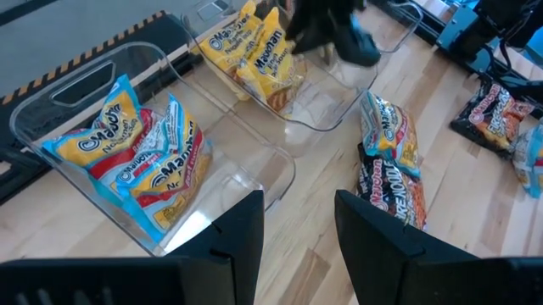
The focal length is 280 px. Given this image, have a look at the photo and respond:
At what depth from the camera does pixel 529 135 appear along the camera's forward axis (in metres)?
0.49

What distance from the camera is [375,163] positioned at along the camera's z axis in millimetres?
413

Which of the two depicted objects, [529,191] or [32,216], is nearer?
[32,216]

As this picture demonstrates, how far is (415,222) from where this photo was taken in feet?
1.24

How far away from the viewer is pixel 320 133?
46.2 centimetres

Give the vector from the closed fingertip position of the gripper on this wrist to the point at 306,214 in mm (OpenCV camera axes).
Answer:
(37, 67, 287)

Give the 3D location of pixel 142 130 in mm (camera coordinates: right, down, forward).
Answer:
(-157, -29, 328)

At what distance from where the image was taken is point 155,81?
0.41 m

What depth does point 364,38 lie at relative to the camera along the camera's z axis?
284mm

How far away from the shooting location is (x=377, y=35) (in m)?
0.60

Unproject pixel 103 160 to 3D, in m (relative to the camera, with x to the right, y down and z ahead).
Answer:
(-0.190, 0.006, 0.303)

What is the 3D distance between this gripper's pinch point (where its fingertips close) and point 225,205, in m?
0.28

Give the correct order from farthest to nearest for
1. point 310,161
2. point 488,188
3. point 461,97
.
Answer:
point 461,97, point 488,188, point 310,161

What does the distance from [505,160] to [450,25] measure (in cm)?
33.5

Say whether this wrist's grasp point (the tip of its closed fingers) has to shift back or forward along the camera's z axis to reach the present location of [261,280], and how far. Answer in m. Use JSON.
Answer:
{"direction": "forward", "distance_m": 0.236}

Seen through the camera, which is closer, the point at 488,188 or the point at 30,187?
the point at 30,187

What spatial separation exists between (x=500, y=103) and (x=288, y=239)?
1.619ft

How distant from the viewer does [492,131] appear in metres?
0.52

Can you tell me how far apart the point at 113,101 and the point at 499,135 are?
2.144 feet

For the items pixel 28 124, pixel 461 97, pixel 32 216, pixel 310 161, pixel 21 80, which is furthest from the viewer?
pixel 21 80

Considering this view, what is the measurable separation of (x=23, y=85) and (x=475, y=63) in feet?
5.20

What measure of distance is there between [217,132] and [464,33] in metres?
0.58

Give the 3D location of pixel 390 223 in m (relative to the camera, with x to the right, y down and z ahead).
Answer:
(0.032, 0.019, 0.075)

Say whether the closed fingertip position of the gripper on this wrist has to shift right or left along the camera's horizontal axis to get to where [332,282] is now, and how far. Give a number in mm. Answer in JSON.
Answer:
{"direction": "right", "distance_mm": 67}

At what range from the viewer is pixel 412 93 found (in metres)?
0.56

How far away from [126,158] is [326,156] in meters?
0.29

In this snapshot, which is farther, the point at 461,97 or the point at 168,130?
the point at 461,97
